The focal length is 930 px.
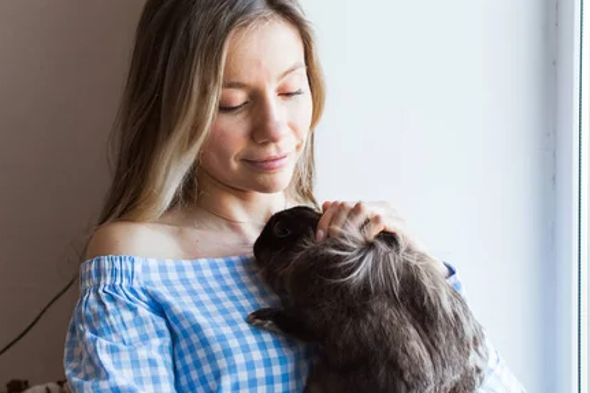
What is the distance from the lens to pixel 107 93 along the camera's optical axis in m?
2.38

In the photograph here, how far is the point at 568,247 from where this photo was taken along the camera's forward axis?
1.92 metres

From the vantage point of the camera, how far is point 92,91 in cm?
238

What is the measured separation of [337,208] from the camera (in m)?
1.37

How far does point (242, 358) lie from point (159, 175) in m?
0.31

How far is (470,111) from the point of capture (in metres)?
1.93

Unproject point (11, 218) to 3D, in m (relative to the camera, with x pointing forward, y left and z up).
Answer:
(2.34, 0.71, -0.06)

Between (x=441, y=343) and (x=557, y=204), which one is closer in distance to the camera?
(x=441, y=343)

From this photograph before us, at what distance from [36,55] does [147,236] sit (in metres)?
1.12

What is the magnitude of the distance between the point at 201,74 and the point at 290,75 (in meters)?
0.15

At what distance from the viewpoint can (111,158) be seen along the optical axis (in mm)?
2177

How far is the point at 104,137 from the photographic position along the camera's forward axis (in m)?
2.38

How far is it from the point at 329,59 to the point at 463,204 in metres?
0.41

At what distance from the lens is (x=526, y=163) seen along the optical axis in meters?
1.95

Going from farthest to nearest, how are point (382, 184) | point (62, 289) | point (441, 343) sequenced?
point (62, 289) > point (382, 184) > point (441, 343)

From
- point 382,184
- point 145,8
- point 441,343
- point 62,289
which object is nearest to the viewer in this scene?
point 441,343

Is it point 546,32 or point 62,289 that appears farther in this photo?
point 62,289

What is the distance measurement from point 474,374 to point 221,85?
21.7 inches

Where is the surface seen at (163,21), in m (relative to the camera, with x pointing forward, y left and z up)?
(1.42, 0.20, 0.27)

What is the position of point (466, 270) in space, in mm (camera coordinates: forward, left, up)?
(1931, -357, -154)

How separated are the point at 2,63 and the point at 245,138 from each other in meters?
1.15

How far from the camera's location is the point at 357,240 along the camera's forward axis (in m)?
1.32

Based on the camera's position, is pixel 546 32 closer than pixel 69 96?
Yes
